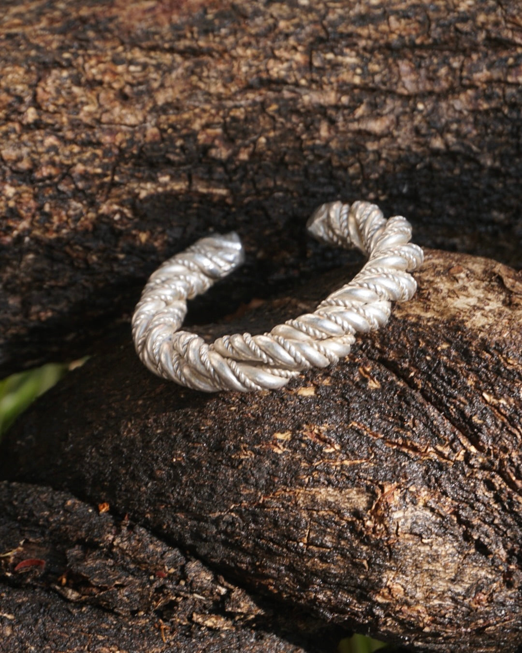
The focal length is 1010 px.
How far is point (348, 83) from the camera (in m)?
0.26
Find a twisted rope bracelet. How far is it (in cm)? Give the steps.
Location: (291, 335)
Edges: (138, 352), (422, 255)
Size in the image = √((422 − 138)² + (352 − 255)²) = 300 px
True size ≈ 6.8 cm
Depth = focal length × true size ÷ size in the image = 1010 × 6.8 ÷ 300 = 22.9 cm
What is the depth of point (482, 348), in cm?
21.9
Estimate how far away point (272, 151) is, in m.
0.26
